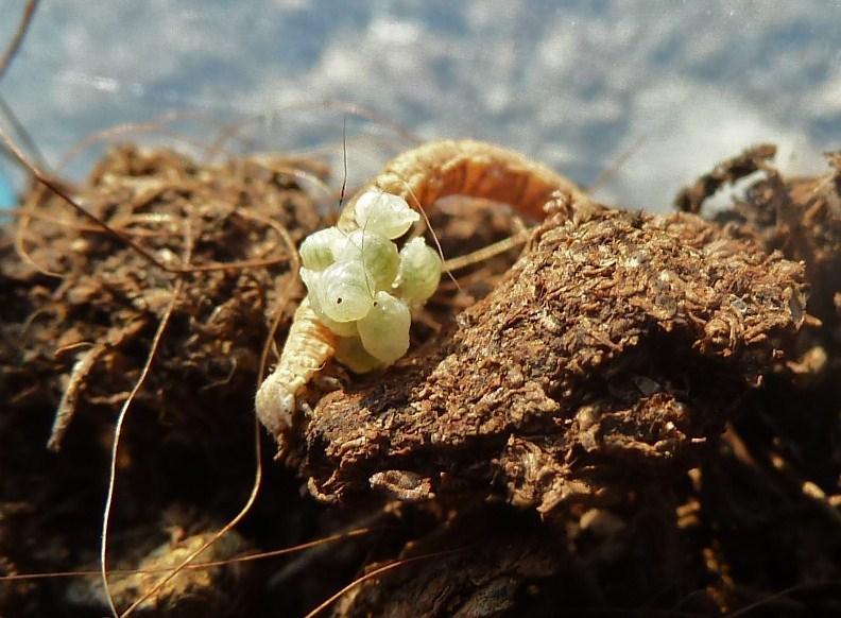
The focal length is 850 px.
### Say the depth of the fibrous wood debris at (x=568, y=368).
Approximately 2.7cm.

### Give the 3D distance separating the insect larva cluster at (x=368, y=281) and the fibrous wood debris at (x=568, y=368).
Around 0.7cm.

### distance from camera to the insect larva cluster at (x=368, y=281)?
Depth: 2.9cm.

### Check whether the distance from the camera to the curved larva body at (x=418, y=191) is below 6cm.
yep

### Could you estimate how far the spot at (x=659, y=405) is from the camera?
Close to 2.7cm.

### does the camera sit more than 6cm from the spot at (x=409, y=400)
nope

